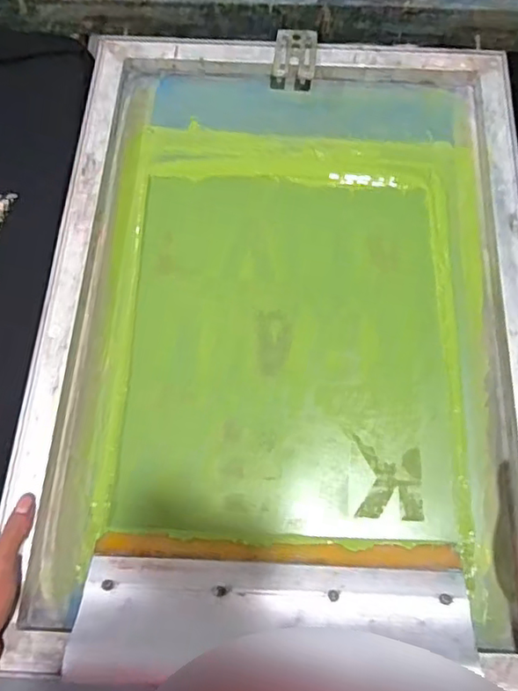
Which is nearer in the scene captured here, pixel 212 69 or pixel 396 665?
pixel 396 665

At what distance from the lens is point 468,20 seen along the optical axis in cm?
70.7

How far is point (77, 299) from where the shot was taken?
1.970ft

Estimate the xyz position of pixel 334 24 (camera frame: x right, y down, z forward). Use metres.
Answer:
(0.099, -0.421, 0.737)

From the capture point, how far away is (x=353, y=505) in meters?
0.536

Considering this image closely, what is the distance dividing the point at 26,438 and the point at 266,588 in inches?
10.42

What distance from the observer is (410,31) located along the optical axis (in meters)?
0.729

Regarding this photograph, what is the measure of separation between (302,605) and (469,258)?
403mm

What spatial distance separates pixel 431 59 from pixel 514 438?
0.478 meters

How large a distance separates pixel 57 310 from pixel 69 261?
0.193ft

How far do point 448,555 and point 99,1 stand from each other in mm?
766

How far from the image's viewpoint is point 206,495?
0.548m

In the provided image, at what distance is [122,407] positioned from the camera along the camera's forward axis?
583mm

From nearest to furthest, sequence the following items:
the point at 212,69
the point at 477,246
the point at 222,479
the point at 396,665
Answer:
the point at 396,665
the point at 222,479
the point at 477,246
the point at 212,69

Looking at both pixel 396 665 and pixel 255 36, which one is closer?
pixel 396 665

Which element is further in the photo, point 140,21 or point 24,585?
point 140,21

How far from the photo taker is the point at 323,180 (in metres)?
0.659

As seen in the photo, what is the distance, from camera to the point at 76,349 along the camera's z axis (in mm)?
608

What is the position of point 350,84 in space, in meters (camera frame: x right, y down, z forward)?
(0.117, -0.333, 0.717)

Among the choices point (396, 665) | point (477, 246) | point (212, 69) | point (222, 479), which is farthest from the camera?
point (212, 69)

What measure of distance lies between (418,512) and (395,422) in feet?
0.288

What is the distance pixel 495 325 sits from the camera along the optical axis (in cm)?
59.7

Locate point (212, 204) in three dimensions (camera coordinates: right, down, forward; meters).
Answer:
(-0.054, -0.164, 0.661)
